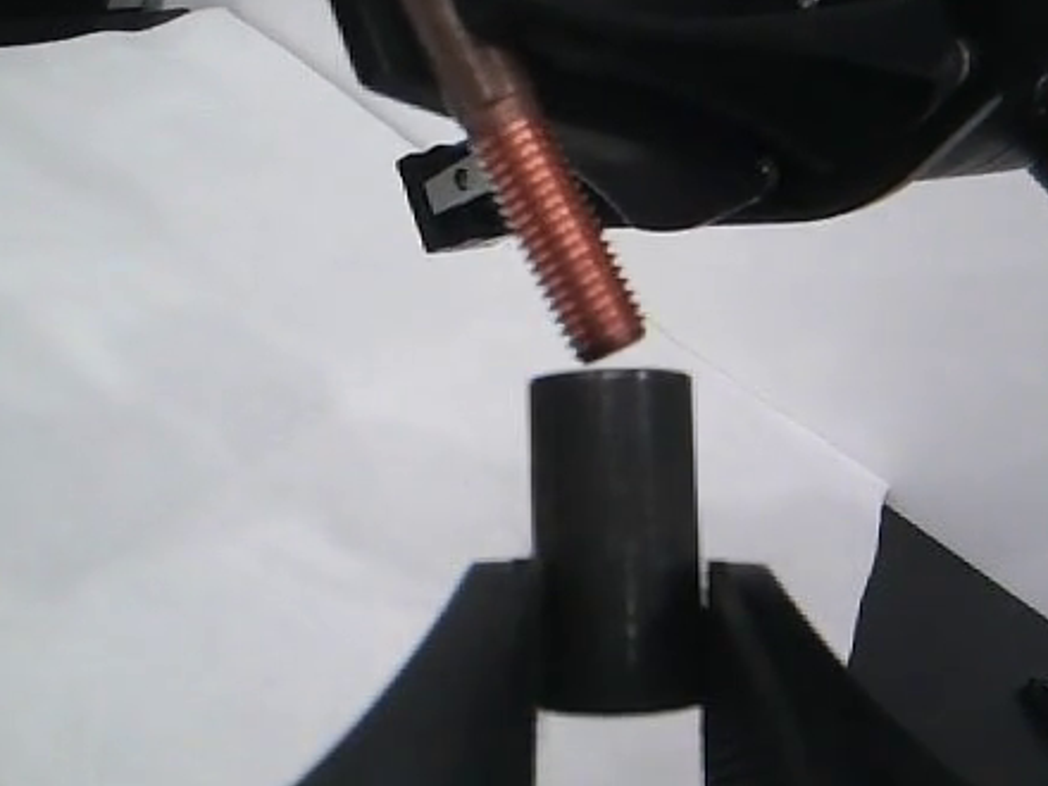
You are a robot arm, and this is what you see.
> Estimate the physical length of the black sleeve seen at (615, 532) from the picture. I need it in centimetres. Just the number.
3.4
